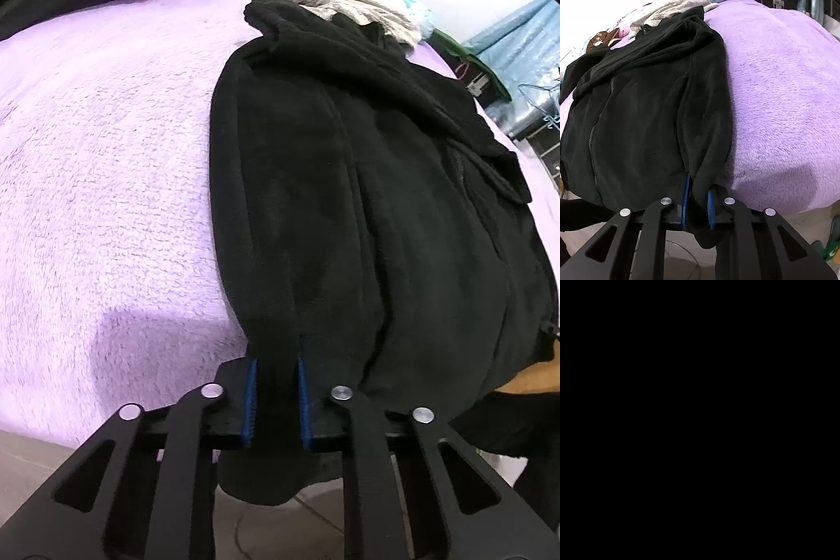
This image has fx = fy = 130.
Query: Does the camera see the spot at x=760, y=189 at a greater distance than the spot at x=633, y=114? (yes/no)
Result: No.
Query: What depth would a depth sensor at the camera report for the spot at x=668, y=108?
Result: 14.3cm.
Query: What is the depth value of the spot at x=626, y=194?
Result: 14.0cm.
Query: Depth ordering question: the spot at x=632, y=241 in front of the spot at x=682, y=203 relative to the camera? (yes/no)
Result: Yes.
